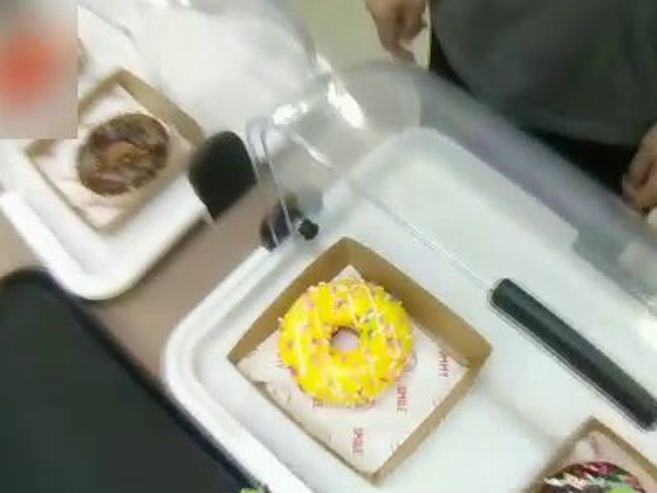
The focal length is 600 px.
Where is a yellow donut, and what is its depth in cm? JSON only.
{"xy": [350, 378], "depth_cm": 39.4}
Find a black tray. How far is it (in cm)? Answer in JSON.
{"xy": [55, 483], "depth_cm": 39.6}
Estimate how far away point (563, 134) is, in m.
0.585
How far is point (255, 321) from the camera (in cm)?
41.7
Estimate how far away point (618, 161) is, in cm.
62.1
